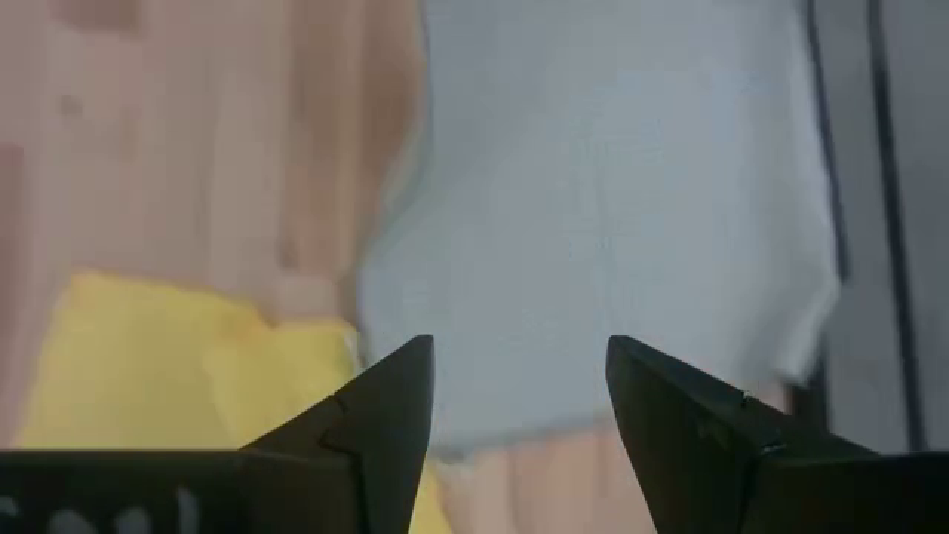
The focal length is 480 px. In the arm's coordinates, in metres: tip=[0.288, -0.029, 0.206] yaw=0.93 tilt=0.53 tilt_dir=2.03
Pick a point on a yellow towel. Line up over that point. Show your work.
Yellow towel: at (169, 373)
Spot straight below the gripper: (406, 331)
Error right in the picture ≈ -0.139 m
Error up in the picture ≈ -0.025 m
Picture right, in the arm's axes = (cos(yaw), sin(yaw)) = (cos(0.93), sin(0.93)) = (0.598, 0.802)
Picture up, in the arm's axes = (-sin(yaw), cos(yaw)) = (-0.802, 0.598)
Move = error right × picture right + error up × picture up = -0.139 × (0.598, 0.802) + (-0.025) × (-0.802, 0.598) = (-0.063, -0.126) m
New position = tip + move = (0.288, -0.029) + (-0.063, -0.126) = (0.225, -0.155) m
Distance to move = √((-0.063)² + (-0.126)²) = 0.141 m
Lined up before moving (within 0.02 m)? 0.141 ≥ 0.02, so no
